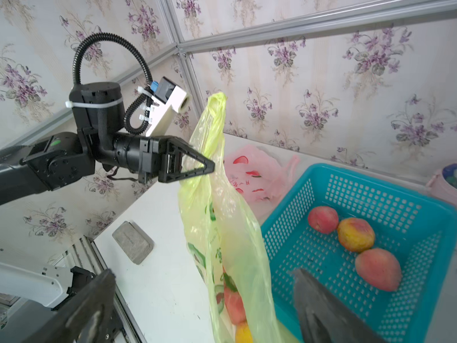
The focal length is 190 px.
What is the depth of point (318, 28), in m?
0.464
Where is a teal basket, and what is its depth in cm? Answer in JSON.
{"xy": [416, 224], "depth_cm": 40.4}
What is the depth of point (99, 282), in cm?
8.6
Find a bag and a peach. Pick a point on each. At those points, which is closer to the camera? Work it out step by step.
Bag: at (258, 177), depth: about 68.2 cm
Peach: at (376, 263), depth: about 37.4 cm
Compare the depths: 37.4 < 68.2
Answer: peach
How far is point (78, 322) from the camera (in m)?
0.071
